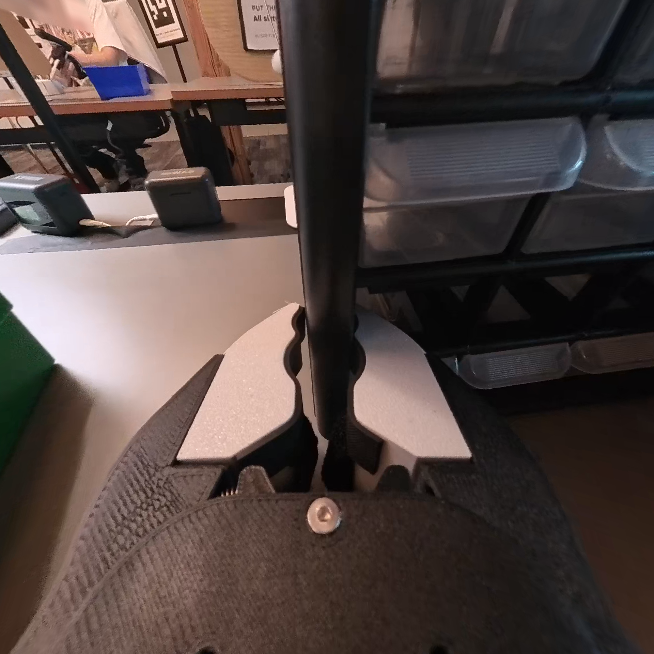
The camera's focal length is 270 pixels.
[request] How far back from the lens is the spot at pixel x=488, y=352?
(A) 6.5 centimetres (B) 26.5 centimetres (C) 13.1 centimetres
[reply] C
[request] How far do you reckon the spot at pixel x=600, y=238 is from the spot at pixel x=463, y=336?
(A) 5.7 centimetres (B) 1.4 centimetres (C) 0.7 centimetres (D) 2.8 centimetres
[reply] A
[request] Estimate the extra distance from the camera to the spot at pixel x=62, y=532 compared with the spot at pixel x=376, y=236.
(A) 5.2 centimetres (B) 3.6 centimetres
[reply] A
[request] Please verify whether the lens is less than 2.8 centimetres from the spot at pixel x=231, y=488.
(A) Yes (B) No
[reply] B
